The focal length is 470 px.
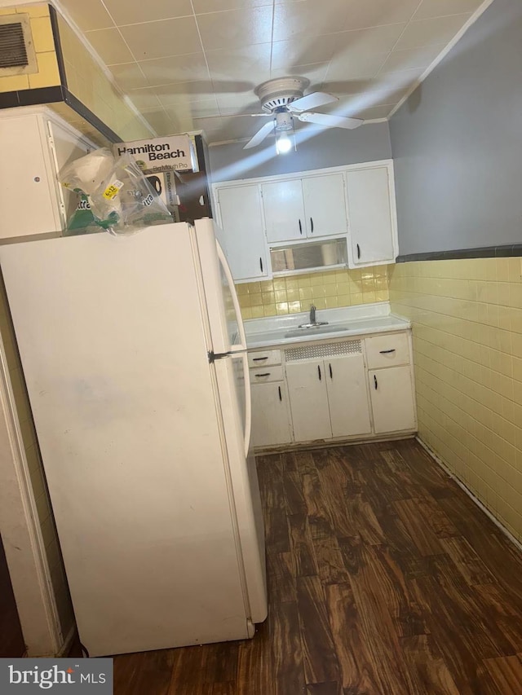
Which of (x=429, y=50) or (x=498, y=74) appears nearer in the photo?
(x=498, y=74)

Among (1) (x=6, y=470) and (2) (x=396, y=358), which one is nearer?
(1) (x=6, y=470)

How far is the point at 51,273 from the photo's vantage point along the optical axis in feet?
5.60

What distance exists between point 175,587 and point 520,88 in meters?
2.44

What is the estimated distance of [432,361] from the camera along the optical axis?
3.16 m

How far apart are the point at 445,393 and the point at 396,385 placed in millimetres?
615

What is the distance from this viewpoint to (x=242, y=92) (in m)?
2.83

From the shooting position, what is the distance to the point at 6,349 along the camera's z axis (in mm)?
1819

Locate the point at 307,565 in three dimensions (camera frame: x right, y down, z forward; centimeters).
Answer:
(23, 108, 231)

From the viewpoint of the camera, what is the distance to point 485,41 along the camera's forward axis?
2.14m

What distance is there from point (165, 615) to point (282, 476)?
5.11 feet

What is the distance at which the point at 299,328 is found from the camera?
13.1 feet

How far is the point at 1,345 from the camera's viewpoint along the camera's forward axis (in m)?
1.76

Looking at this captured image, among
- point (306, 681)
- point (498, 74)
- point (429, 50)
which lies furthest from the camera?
point (429, 50)

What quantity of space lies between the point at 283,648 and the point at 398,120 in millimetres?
3422

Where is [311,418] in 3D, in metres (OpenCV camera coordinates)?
(0.39, 0.55, 3.64)

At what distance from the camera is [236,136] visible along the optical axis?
12.0ft

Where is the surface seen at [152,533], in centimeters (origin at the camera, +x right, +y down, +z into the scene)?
(-43, 73, 184)

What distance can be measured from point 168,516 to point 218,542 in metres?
0.22

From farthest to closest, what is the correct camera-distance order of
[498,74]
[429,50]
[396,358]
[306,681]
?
[396,358], [429,50], [498,74], [306,681]

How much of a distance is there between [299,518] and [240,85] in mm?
2553

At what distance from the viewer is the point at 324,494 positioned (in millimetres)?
2988

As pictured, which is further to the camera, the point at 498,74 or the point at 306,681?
the point at 498,74
